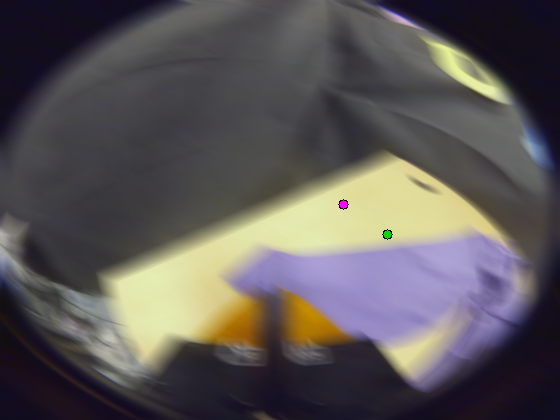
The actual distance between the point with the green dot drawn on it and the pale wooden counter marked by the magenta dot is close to 3 inches.
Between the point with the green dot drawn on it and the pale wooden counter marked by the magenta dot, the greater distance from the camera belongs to the pale wooden counter marked by the magenta dot.
